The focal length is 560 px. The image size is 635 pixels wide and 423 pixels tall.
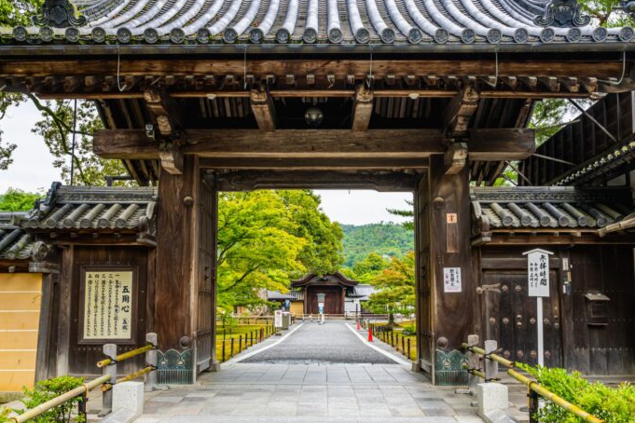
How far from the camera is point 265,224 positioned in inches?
715

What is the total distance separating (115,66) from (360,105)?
10.3 ft

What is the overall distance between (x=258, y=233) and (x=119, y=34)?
10980mm

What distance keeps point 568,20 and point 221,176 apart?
272 inches

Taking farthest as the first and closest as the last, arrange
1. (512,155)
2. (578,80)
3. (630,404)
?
1. (512,155)
2. (578,80)
3. (630,404)

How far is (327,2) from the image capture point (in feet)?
30.8

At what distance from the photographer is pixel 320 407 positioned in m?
7.53

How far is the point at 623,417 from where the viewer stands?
4.23 m

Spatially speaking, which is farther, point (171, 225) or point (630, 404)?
point (171, 225)

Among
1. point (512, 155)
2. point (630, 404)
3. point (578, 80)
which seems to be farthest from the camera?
point (512, 155)

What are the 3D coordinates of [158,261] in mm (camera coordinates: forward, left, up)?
(8940, 2557, -804)

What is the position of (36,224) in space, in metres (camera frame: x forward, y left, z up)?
(8.76, 4.40, -0.20)

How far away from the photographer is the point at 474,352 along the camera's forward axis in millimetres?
7869

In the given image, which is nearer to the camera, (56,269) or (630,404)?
(630,404)

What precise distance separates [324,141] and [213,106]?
1918mm

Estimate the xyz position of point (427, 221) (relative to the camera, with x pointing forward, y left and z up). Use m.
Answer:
(9.87, -1.95, -0.18)

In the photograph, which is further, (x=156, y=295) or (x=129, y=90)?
(x=156, y=295)

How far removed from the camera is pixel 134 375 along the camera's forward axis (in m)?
7.30

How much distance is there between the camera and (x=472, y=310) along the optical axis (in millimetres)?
8828

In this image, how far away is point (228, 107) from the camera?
9.04 meters

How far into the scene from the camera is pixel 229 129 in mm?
8952

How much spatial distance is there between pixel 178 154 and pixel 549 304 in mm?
6663

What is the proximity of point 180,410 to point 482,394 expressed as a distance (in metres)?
3.85
